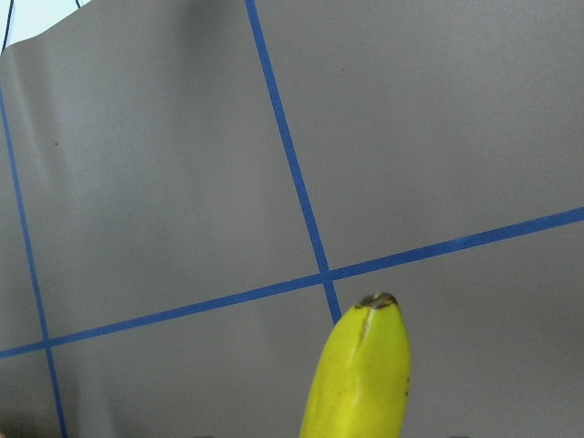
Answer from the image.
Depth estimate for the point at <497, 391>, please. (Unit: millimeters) ~351 mm
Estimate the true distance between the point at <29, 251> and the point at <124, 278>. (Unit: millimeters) ~169 mm
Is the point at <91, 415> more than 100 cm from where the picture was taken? no
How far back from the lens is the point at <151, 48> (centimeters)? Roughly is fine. ~49 cm
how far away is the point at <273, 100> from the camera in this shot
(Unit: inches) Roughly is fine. ~17 in
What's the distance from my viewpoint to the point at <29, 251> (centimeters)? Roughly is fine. ~57 cm
